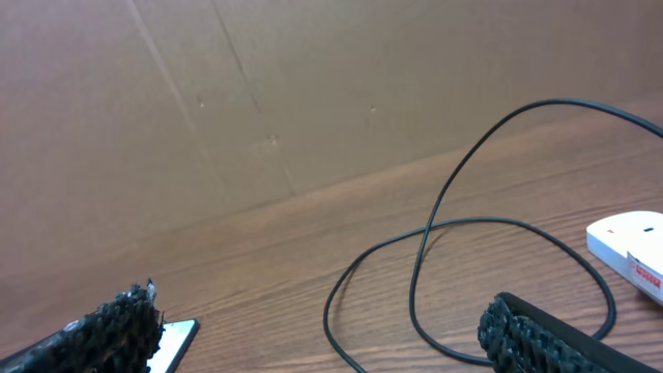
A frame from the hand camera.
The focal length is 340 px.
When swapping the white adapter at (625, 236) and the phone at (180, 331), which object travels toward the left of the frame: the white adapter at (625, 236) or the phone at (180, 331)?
the white adapter
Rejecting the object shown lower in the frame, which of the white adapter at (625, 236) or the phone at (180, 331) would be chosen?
the white adapter
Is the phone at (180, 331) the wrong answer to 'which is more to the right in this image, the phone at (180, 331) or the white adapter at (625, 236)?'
yes
